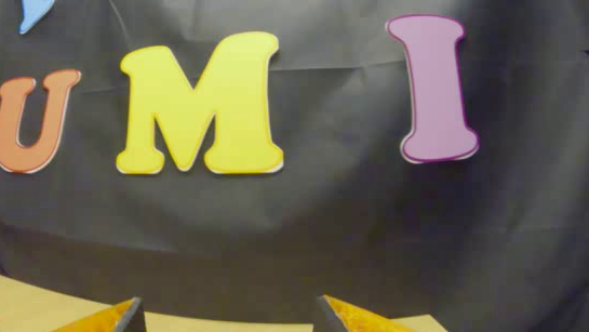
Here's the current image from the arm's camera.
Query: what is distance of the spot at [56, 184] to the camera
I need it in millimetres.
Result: 674
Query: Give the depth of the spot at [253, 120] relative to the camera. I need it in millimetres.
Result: 669
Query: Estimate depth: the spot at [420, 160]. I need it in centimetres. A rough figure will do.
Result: 61
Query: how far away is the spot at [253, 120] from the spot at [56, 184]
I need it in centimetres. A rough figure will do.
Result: 50
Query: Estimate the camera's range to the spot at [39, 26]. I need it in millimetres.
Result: 784
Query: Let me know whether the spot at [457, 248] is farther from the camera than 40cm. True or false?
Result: true
